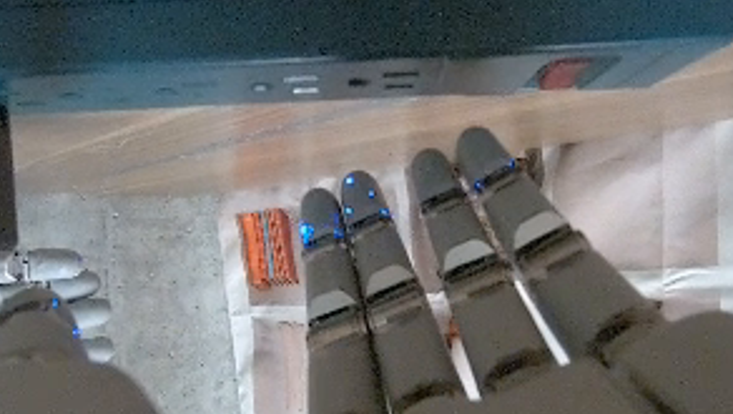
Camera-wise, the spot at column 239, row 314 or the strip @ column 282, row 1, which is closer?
strip @ column 282, row 1
